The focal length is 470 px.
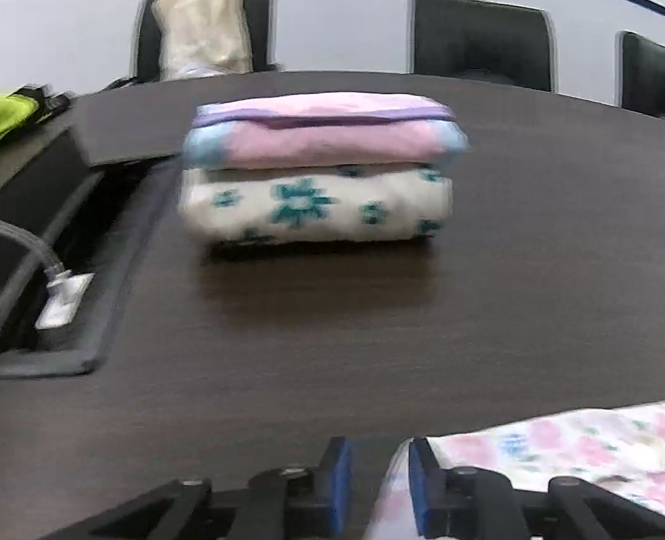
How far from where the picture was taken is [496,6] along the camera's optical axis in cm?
130.9

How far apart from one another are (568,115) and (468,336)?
2.103 ft

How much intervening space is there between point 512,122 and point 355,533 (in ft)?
1.905

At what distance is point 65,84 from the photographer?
2.027 meters

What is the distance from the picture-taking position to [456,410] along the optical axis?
0.188 meters

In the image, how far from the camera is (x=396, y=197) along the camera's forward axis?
26.8 cm

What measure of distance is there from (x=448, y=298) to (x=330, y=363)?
82 millimetres

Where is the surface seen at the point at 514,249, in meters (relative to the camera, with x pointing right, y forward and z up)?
(0.122, 0.300, 0.016)

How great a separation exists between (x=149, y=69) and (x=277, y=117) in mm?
1467

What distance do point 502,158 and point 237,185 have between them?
30.6cm

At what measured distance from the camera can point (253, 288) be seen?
0.257 metres

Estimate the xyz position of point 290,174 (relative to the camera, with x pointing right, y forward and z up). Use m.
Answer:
(-0.024, 0.263, 0.055)

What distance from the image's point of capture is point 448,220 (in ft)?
1.085

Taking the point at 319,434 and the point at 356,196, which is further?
the point at 356,196

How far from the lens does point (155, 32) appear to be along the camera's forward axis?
1.393m

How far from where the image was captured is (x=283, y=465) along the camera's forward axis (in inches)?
6.51

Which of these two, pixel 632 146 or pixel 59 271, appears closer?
pixel 59 271

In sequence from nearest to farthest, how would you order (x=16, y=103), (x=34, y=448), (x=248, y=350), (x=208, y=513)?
1. (x=208, y=513)
2. (x=34, y=448)
3. (x=248, y=350)
4. (x=16, y=103)

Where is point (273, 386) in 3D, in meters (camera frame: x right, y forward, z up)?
(-0.026, 0.198, -0.050)

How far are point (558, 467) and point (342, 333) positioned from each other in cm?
11.9

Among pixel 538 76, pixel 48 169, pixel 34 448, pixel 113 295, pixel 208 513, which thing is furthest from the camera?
pixel 538 76

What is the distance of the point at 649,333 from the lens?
231 millimetres

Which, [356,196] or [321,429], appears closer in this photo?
[321,429]
